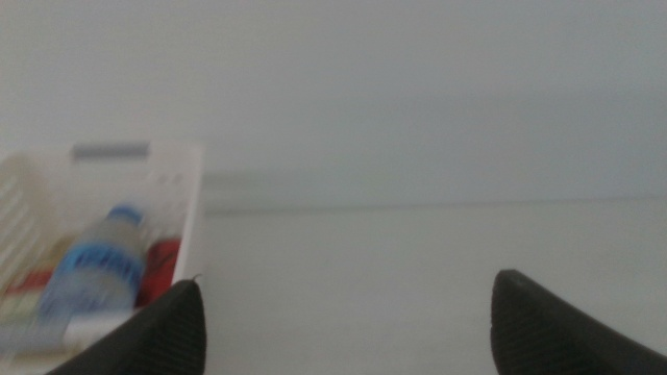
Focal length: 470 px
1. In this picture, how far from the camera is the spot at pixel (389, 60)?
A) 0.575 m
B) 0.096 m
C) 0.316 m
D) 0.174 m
A
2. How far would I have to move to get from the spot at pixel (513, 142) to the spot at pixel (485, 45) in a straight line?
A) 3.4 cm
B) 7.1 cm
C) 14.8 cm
C
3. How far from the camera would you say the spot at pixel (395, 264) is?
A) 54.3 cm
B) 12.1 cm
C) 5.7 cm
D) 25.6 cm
A
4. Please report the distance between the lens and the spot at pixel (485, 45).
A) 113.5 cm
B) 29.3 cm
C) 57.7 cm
C
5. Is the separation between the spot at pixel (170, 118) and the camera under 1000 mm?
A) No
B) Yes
B
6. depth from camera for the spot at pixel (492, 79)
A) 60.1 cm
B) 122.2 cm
A
